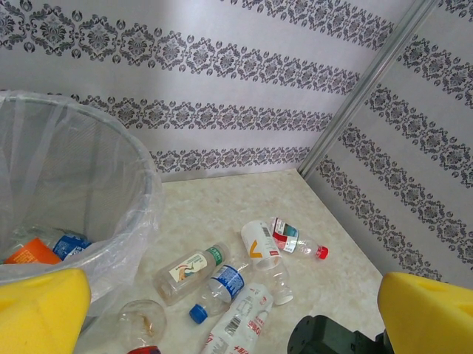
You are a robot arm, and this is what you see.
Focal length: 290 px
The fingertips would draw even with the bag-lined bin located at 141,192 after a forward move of 8.9 inches.
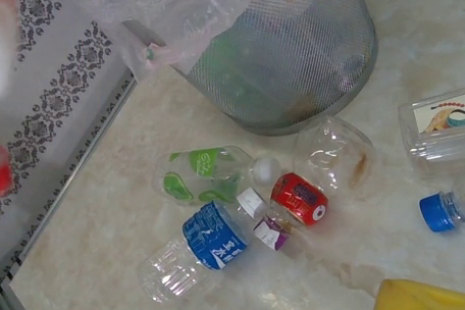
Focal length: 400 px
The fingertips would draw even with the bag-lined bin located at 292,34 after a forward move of 12.4 inches.
